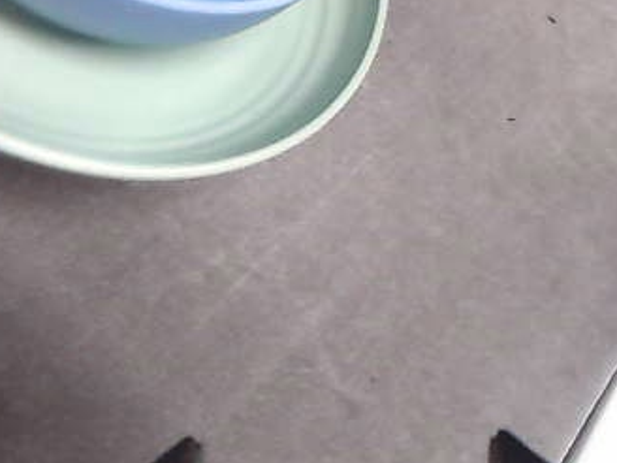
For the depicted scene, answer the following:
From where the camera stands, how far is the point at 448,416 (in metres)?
0.340

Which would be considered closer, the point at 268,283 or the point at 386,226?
the point at 268,283

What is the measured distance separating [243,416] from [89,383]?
56 millimetres

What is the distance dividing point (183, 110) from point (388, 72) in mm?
110

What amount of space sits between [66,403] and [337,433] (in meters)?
0.099

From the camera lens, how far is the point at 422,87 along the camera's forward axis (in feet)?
1.359

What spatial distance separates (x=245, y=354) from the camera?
0.325 metres

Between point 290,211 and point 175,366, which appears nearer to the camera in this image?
point 175,366

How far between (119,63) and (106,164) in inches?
3.06

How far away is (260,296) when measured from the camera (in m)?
0.338

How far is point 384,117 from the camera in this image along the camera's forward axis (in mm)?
398

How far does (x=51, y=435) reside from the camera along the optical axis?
28.9cm

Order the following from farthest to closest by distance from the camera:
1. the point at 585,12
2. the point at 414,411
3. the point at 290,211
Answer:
1. the point at 585,12
2. the point at 290,211
3. the point at 414,411

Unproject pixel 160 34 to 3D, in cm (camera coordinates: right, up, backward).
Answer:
(-5.2, 6.9, -30.5)

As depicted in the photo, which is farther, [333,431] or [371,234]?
[371,234]

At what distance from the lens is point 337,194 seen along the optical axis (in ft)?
1.214

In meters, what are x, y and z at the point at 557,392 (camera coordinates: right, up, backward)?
(0.107, -0.069, -0.362)

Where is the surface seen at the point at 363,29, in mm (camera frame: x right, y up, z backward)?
(23, 83, -354)

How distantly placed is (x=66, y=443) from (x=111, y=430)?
0.015m

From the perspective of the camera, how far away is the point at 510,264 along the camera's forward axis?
0.384 m

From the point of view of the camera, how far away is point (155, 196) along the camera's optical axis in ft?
1.117

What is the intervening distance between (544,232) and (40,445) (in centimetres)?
24.0

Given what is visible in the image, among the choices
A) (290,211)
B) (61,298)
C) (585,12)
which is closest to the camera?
(61,298)
